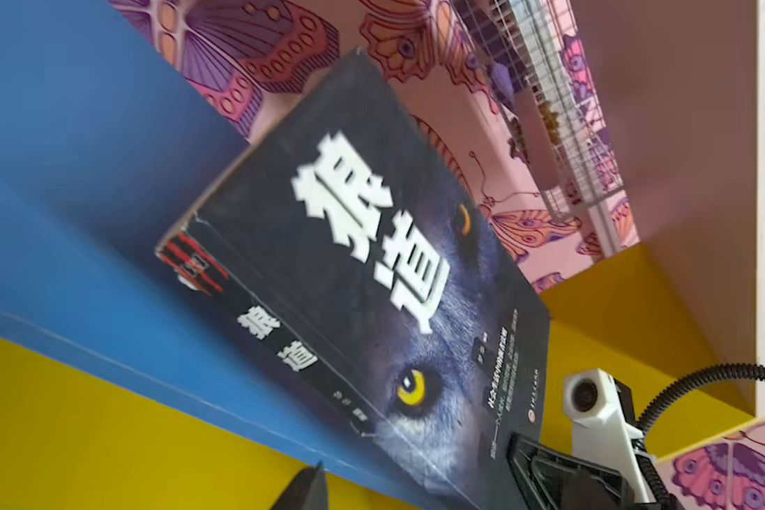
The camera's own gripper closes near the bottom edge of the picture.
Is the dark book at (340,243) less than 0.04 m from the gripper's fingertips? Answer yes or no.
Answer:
No.
